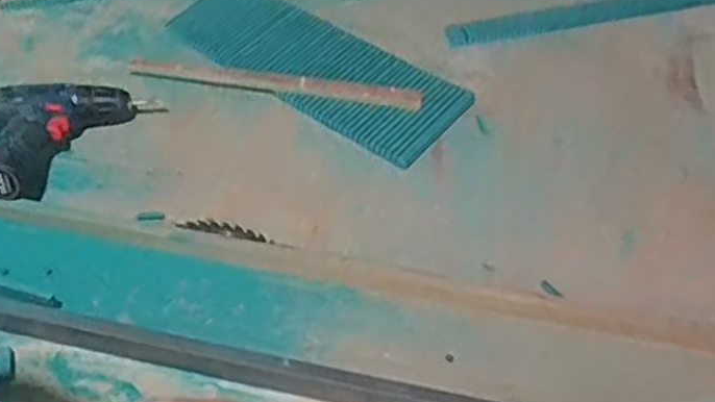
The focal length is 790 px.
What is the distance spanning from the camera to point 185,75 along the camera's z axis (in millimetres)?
997

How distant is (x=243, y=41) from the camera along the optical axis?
3.466 ft

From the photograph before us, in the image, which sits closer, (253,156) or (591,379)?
(591,379)

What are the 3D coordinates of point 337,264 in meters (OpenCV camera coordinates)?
(-0.022, 0.064, 0.797)

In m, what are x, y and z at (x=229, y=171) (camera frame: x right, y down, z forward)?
(-0.151, -0.035, 0.917)

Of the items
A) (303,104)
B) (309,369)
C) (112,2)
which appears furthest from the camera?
(112,2)

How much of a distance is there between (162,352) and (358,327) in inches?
7.56

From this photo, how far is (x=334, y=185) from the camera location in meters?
0.910

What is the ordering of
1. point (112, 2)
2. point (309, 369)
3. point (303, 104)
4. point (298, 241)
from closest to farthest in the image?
1. point (309, 369)
2. point (298, 241)
3. point (303, 104)
4. point (112, 2)

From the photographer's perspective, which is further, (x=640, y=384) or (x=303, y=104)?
(x=303, y=104)

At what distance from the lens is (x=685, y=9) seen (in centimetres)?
109.1

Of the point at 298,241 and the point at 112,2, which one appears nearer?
the point at 298,241

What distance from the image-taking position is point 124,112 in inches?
36.23

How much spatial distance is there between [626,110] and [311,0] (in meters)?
0.446

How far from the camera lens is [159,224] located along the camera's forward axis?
2.730 feet

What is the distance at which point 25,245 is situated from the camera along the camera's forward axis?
790 mm

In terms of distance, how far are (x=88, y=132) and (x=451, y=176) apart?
1.447 ft

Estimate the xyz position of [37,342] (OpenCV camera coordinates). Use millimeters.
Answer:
(-317, 140, 740)

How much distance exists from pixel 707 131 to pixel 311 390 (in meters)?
0.569

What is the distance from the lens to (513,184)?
98.4 centimetres

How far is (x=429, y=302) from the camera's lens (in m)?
0.776

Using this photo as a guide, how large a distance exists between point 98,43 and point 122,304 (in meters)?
0.432

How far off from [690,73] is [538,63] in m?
0.175
